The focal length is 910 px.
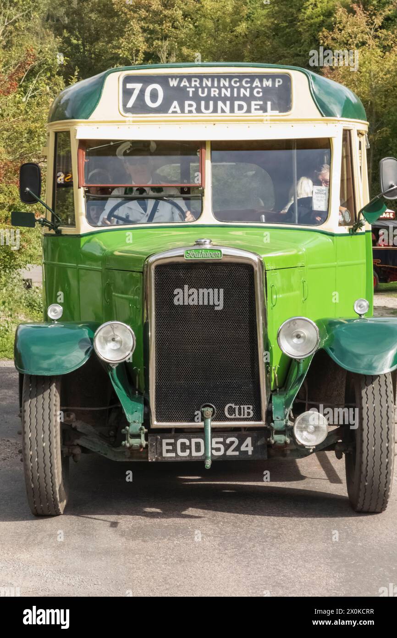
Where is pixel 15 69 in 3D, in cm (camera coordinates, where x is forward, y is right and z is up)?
(1892, -381, 520)

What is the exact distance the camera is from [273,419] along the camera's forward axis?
5.70 meters

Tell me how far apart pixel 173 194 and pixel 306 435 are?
220 centimetres

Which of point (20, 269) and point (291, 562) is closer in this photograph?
point (291, 562)

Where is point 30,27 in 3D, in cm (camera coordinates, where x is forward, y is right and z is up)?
(4325, -801, 1388)

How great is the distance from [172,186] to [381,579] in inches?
130

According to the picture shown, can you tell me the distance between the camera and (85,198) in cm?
691

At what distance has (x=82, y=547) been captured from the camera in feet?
17.5

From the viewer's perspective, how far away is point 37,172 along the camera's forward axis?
24.4 ft

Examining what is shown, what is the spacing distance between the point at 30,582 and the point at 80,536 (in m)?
0.80

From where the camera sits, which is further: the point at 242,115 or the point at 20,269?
the point at 20,269

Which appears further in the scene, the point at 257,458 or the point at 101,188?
the point at 101,188

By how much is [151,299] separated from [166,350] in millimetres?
335

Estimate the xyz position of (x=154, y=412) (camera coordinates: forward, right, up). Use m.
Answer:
(5.69, -0.27, -0.58)

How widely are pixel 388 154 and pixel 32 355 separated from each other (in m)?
29.0

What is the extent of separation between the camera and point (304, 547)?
207 inches

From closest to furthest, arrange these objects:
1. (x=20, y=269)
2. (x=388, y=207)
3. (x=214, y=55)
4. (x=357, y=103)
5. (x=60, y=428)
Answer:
(x=60, y=428), (x=357, y=103), (x=20, y=269), (x=388, y=207), (x=214, y=55)

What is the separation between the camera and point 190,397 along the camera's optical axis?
5.70 meters

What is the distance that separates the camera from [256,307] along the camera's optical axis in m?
5.61

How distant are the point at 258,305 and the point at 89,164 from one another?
6.83 feet

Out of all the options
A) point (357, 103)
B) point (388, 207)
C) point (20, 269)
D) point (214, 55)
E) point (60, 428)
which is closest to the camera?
point (60, 428)

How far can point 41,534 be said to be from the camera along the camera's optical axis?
5586 mm

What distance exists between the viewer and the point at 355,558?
16.7 ft
